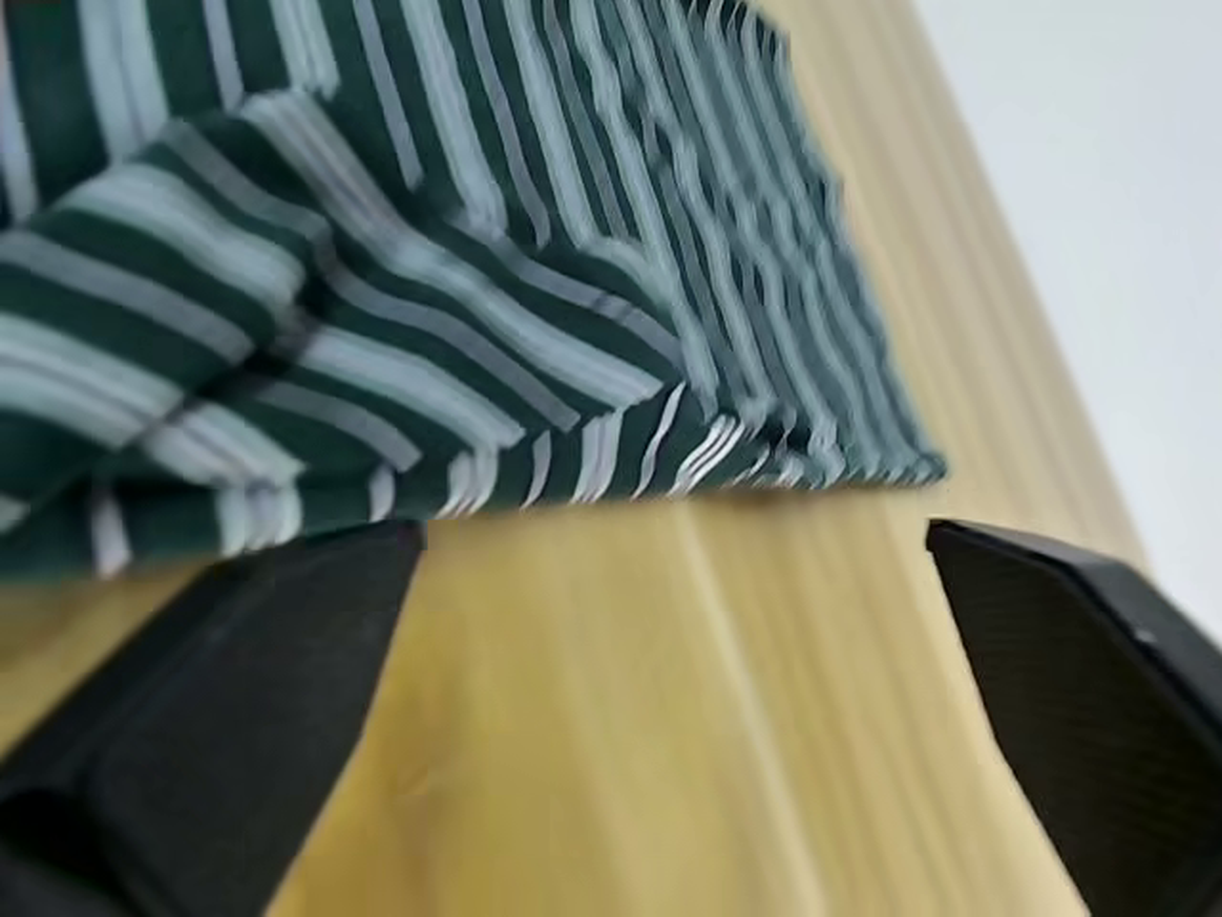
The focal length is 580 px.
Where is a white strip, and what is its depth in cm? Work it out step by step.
Pixel: (107, 533)
Edges: (101, 485), (116, 573)
Size in pixels = sqrt((116 - 101)^2 + (573 - 485)^2) = 89 px
True size: about 1.4 cm
Distance = focal length * true size / size in pixels = 580 * 1.4 / 89 = 9.1 cm
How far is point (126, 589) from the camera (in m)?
0.093
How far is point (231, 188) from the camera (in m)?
0.116
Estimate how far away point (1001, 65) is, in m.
0.599
